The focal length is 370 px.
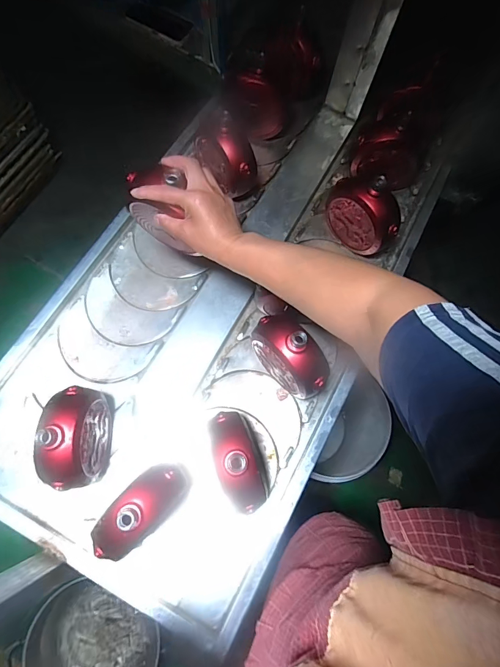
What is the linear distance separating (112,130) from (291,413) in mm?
1365

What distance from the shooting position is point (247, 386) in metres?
0.656

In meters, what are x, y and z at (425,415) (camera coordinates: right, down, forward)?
(0.105, 0.049, 0.219)

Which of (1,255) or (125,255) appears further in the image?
(1,255)

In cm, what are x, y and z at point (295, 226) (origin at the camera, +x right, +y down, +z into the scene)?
(9.2, -21.4, 74.1)

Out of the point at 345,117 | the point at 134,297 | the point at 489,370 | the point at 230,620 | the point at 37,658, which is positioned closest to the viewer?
the point at 489,370

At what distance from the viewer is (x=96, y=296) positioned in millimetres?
675

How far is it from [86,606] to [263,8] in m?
1.569

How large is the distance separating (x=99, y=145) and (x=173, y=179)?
1.240 m

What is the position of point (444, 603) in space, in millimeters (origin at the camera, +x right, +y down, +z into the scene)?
(84, 116, 159)

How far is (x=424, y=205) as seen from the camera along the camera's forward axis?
771 millimetres

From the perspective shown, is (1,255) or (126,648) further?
(1,255)

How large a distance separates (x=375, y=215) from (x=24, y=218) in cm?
134.7

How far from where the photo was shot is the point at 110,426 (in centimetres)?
61.1

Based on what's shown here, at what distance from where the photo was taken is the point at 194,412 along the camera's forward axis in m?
0.654

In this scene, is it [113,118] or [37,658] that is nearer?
[37,658]

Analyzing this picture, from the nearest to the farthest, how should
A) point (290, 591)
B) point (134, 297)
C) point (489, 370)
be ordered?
point (489, 370), point (290, 591), point (134, 297)

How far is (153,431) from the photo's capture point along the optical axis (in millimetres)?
643

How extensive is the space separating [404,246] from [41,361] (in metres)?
0.713

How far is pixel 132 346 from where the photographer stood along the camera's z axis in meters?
0.658

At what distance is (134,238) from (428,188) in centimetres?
61.4

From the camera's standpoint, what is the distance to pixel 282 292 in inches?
16.29

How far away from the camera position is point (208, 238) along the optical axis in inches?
17.52
